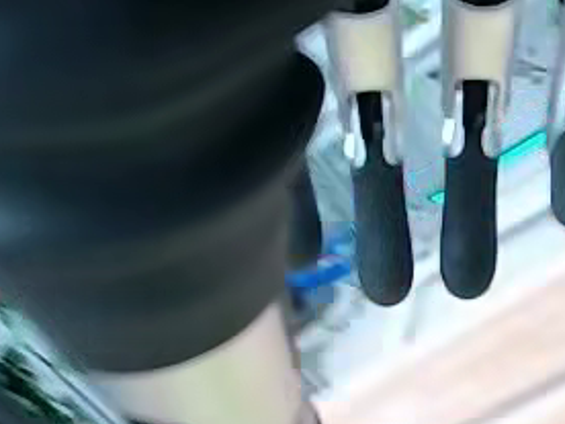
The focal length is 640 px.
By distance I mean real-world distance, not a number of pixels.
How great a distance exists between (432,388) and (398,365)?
2.7cm

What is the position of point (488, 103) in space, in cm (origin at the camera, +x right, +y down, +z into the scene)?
(4.9, -2.6, 15.1)

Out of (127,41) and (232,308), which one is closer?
(127,41)

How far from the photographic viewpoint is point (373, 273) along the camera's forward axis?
7.10 inches

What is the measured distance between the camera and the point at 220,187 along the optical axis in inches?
2.50

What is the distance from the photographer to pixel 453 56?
146 millimetres

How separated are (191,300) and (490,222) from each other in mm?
113

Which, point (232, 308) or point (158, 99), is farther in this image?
point (232, 308)

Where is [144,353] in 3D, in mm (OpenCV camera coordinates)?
(-16, 17, 78)

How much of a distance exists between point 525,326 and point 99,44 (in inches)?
14.38

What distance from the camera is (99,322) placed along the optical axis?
0.07 metres

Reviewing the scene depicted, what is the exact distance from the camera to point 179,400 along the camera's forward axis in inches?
3.33

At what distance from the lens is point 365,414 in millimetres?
405

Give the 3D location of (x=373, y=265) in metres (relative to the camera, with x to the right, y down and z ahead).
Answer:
(0.026, 0.015, 0.179)

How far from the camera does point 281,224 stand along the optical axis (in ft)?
0.24

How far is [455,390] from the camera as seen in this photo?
0.39m

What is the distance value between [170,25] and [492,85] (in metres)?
0.11

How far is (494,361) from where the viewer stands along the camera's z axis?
37.9cm

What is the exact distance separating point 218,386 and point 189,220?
0.03 metres
